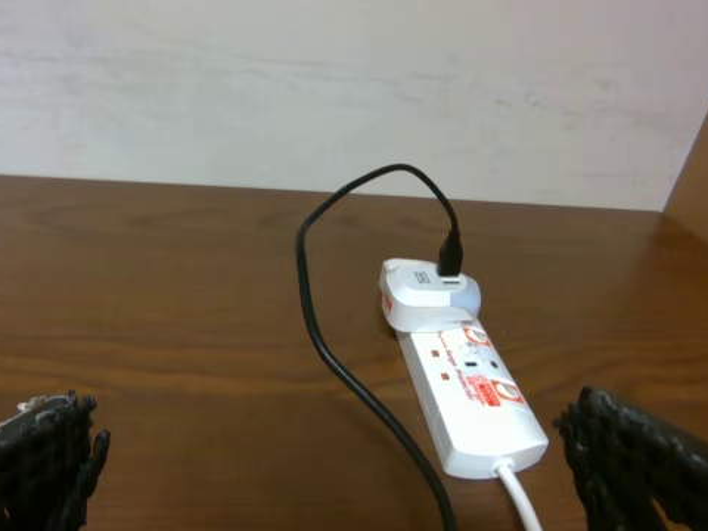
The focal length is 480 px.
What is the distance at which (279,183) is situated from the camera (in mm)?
611

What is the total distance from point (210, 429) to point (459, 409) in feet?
0.50

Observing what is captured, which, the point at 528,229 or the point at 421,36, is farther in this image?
the point at 528,229

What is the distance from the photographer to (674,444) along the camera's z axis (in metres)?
0.07

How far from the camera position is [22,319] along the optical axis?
13.54 inches

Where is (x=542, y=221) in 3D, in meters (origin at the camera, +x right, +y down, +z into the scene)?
(0.238, -0.055, 0.626)

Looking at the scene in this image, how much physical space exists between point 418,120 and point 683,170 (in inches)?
15.13

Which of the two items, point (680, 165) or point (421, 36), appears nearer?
point (421, 36)

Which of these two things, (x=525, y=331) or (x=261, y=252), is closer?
(x=525, y=331)

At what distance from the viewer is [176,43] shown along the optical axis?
507 millimetres

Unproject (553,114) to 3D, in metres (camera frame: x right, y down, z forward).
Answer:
(0.250, -0.191, 0.619)

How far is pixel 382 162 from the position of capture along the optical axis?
61.9cm

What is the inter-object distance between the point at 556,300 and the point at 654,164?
347 mm

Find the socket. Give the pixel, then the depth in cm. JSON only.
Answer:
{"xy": [471, 391], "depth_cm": 30.7}

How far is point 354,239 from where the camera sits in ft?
1.70

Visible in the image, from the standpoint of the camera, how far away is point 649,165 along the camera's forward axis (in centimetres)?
67.9

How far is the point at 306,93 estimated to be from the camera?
55.7 centimetres

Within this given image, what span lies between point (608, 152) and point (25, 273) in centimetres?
69.3
